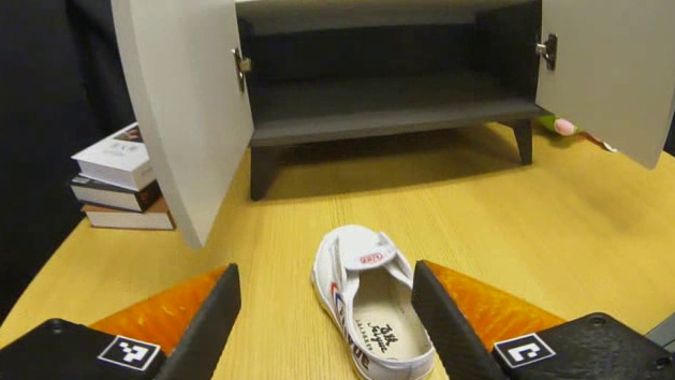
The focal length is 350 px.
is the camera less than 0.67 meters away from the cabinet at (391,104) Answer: Yes
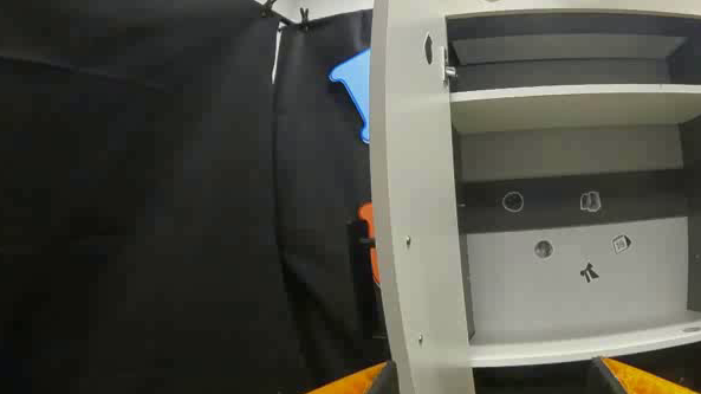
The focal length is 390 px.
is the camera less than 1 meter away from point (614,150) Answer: Yes
